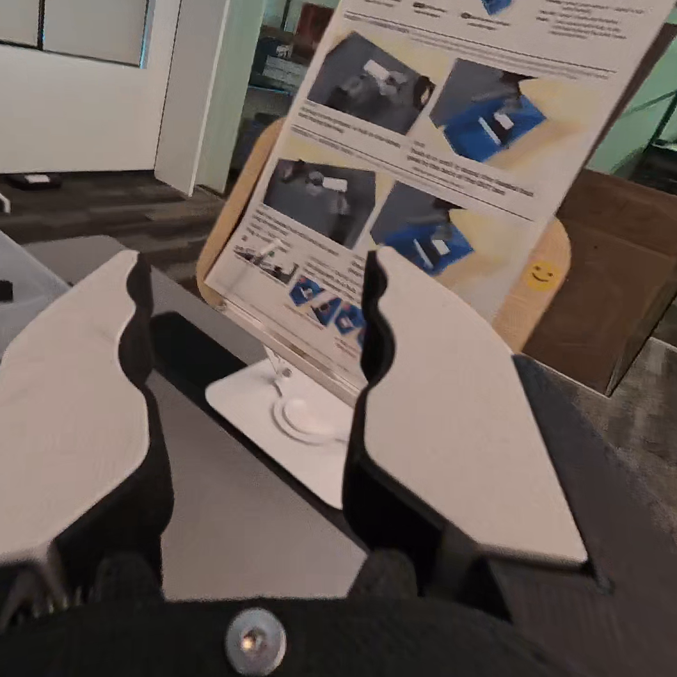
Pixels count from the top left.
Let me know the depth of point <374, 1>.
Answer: 48.8 centimetres from the camera.
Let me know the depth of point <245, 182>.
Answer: 56.1 centimetres from the camera.
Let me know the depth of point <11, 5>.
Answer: 231.0 centimetres from the camera.
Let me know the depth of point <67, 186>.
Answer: 292.3 centimetres from the camera.
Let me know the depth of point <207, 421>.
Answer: 59.5 centimetres from the camera.
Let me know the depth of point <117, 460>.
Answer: 7.1 centimetres from the camera.
